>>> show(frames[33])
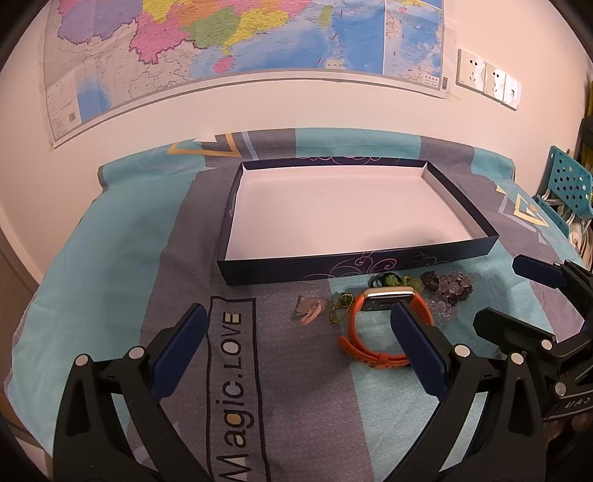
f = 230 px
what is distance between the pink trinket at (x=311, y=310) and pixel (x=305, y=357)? around 1.6 inches
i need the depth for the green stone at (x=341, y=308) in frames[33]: around 6.8 inches
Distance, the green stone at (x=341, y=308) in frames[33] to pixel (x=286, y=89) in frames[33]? around 13.7 inches
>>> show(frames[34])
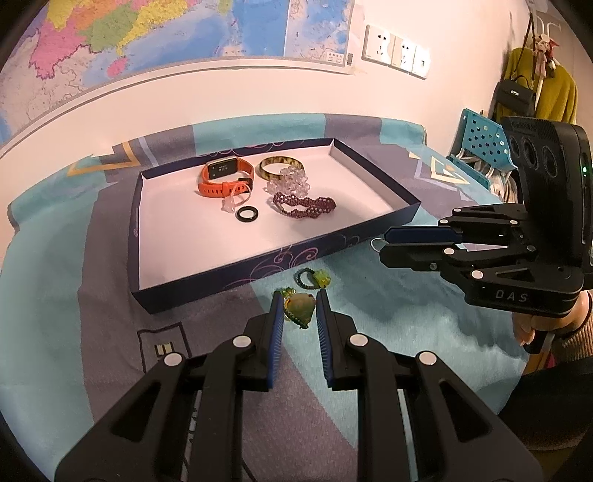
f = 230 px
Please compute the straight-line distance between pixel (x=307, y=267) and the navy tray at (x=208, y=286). around 3.3 inches
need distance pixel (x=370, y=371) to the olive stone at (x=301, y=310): around 2.4 inches
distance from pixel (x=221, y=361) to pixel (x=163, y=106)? around 14.7 inches
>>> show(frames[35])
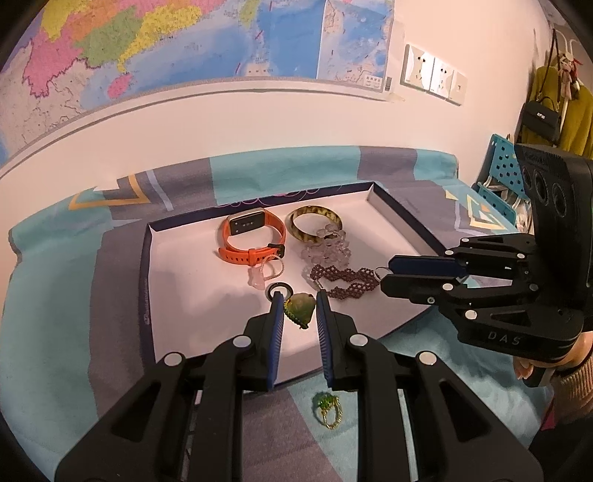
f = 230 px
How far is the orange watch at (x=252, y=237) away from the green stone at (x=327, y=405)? around 7.0 inches
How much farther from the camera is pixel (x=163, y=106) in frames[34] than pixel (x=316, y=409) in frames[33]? 6.0 inches
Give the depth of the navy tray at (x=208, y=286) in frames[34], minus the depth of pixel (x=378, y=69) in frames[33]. -5.8 inches
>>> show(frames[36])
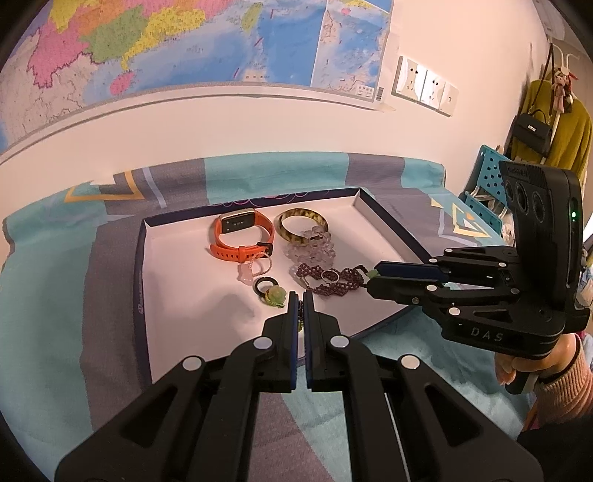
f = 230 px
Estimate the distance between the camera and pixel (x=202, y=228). around 9.7 inches
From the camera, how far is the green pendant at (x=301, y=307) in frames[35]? around 4.9 inches
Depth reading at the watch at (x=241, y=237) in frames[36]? around 9.9 inches
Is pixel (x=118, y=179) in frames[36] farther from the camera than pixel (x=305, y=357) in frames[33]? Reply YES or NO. YES
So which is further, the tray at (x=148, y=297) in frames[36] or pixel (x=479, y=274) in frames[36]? the tray at (x=148, y=297) in frames[36]
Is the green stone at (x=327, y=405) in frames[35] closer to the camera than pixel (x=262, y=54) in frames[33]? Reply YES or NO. YES
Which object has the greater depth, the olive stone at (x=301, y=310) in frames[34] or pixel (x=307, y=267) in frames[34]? pixel (x=307, y=267) in frames[34]
